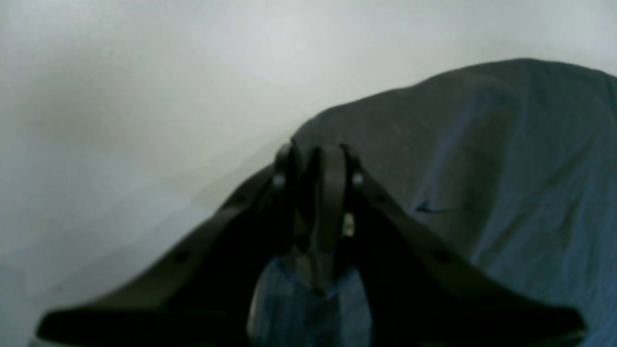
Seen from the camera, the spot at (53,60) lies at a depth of 9.9 centimeters.
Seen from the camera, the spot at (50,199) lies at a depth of 10.3 centimeters.
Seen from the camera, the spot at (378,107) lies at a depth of 13.0 centimeters.
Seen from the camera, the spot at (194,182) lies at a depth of 11.5 centimeters.
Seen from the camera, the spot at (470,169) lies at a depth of 15.0 centimeters.
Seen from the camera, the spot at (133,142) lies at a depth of 10.8 centimeters.
